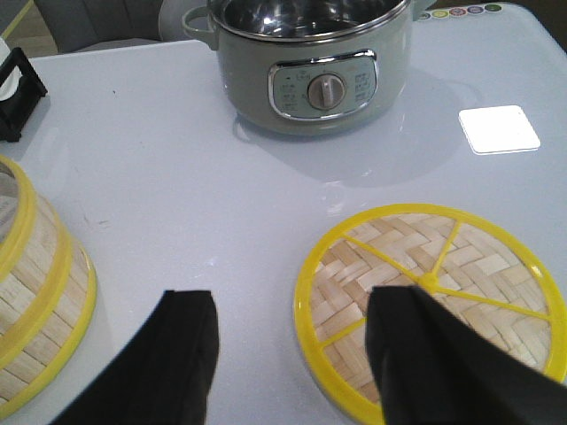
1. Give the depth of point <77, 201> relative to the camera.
Point <77, 201> has a depth from the camera of 52.6 centimeters.
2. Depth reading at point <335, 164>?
Point <335, 164> is at a depth of 52.2 centimeters.
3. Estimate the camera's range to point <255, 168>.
As far as I can tell, point <255, 168> is 53.2 centimeters from the camera.
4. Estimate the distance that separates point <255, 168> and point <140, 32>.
Straight-line distance, point <255, 168> to point <140, 32>: 109.6 centimeters.
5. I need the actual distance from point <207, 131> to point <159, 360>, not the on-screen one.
The estimated distance from point <159, 360> to point <207, 131> is 53.4 centimeters.
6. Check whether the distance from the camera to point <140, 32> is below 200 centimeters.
Yep
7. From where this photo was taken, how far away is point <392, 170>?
The depth at point <392, 170> is 50.6 centimeters.
